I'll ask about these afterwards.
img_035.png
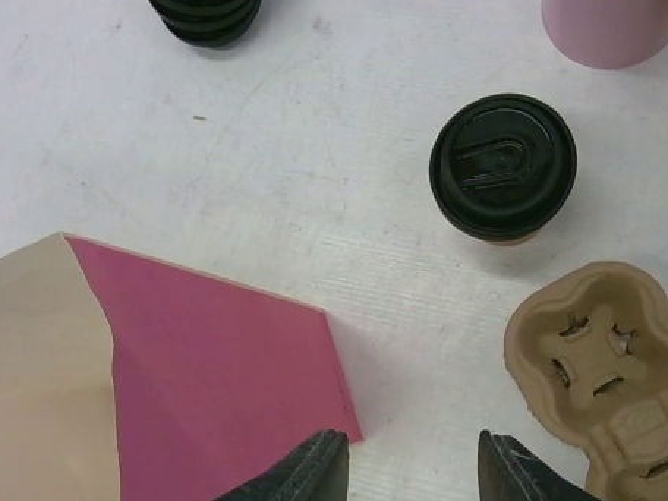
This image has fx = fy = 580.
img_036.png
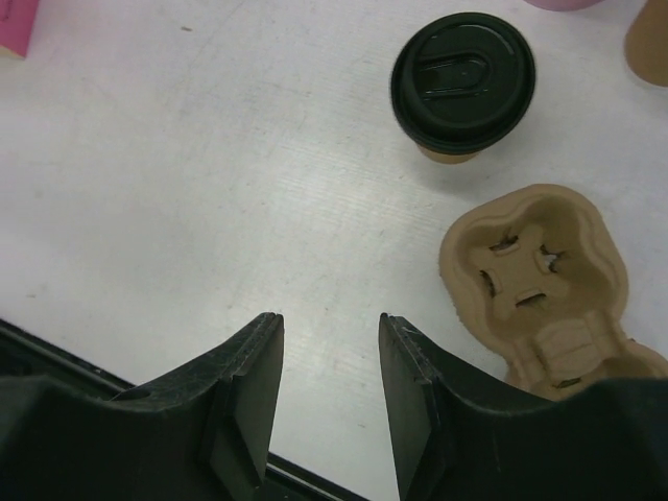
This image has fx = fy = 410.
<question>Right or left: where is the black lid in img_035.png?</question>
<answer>Right.</answer>
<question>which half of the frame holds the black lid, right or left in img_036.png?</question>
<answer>Right.</answer>
